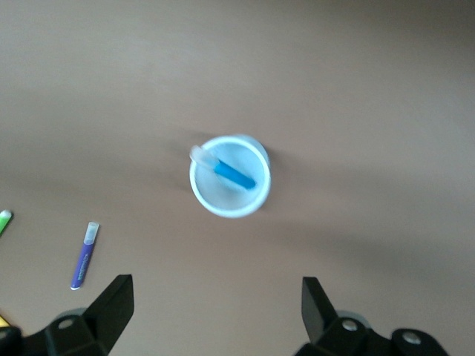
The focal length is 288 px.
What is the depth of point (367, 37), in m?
0.352
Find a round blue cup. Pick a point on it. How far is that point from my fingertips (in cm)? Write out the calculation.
Where the fingertips would meet: pixel (220, 283), depth ≈ 16.4 cm
Round blue cup: pixel (231, 201), depth ≈ 36.8 cm
Ahead = object depth - fingertip depth = 36.8 - 16.4 = 20.4 cm
Right of the fingertips ≈ 0.0 cm
Down from the fingertips ≈ -3.1 cm
Total distance = sqrt(ahead^2 + right^2 + down^2) = sqrt(20.4^2 + 0.0^2 + (-3.1)^2) = 20.6 cm
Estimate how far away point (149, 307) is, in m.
0.482
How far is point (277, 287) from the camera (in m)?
0.444
